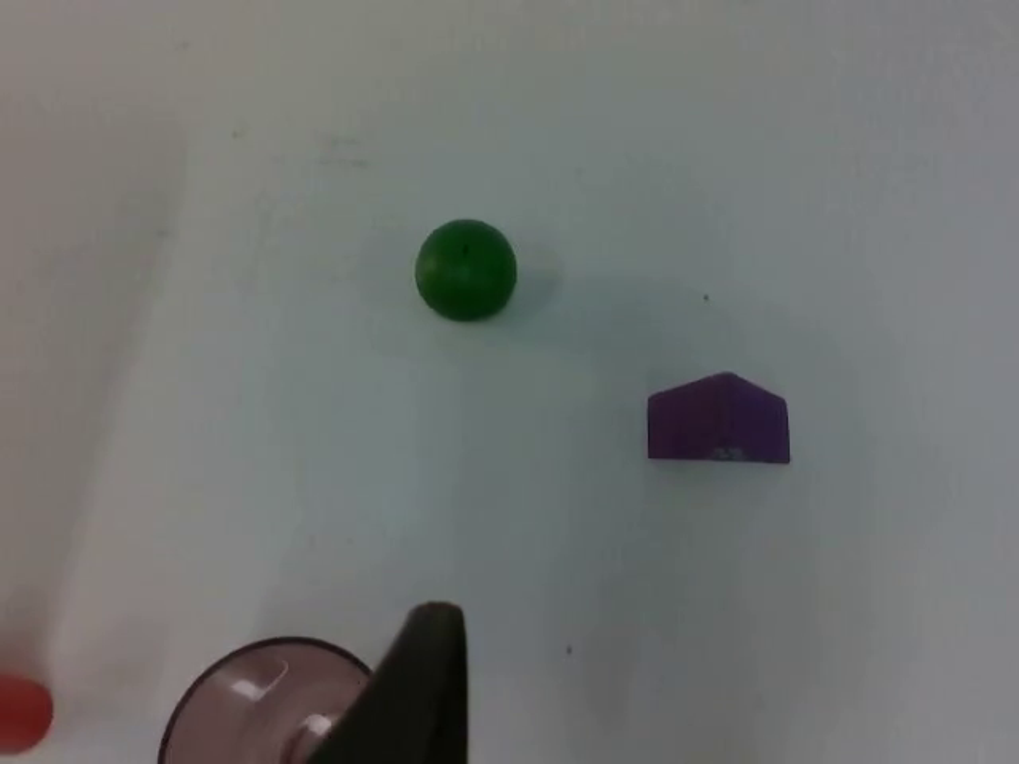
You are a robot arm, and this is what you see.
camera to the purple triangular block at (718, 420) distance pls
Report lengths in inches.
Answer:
15.2 in.
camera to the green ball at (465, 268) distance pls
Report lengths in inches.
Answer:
16.1 in.
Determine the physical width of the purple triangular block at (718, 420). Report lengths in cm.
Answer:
3.5 cm.
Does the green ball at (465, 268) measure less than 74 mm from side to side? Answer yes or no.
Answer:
Yes.
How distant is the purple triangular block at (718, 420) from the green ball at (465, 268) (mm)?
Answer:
123 mm.
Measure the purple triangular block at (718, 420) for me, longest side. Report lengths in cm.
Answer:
5.8 cm.
